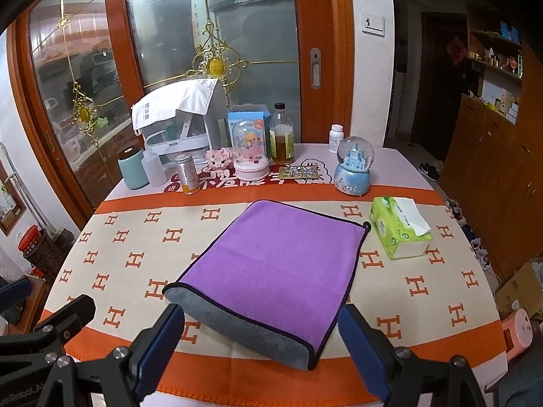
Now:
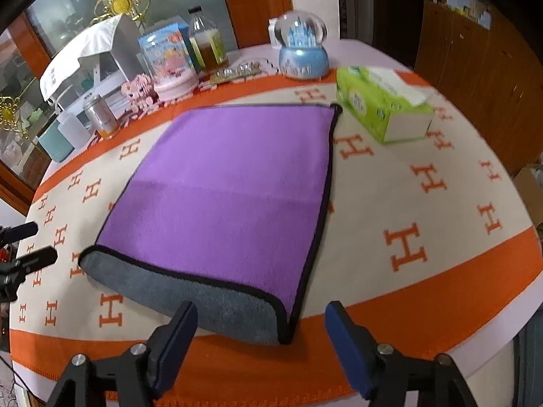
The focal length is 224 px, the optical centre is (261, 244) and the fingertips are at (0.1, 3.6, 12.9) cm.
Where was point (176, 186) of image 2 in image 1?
[254, 259]
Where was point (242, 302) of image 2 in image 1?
[290, 343]
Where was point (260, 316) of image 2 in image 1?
[300, 352]
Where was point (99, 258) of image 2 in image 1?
[186, 293]
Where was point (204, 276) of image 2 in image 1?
[268, 324]
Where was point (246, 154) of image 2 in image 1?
[303, 251]
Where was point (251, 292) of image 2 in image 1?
[295, 339]
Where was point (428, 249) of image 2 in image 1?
[403, 332]
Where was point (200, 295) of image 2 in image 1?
[265, 335]
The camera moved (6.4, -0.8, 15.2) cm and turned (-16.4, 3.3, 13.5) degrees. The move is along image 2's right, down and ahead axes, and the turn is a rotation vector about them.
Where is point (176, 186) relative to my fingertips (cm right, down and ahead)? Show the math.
Same point in image 1: (254, 259)
Lens distortion: too large to triangulate
Depth by eye ≈ 27.1 cm
Right of the camera ≈ -11.1 cm
Down from the camera ≈ -7.6 cm
From the fingertips = (right, down, depth) − fingertips = (-11.1, -7.6, 27.1) − (0.1, 3.6, 12.9) = (-11.2, -11.2, 14.2) cm
Would closing now pinch that exact spot? no
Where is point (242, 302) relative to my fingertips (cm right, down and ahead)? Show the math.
Same point in image 1: (290, 343)
Lens distortion: too large to triangulate
Depth by eye ≈ 19.0 cm
Right of the camera = (x − centre x) × depth ÷ focal length = (242 − 261) × 19.0 ÷ 224 = -1.6 cm
Down from the camera = (y − centre y) × depth ÷ focal length = (302 − 244) × 19.0 ÷ 224 = 4.9 cm
From the fingertips = (right, down, depth) − fingertips = (-1.6, 4.9, 19.0) − (0.1, 3.6, 12.9) = (-1.7, 1.3, 6.1) cm
Would closing now pinch that exact spot? no
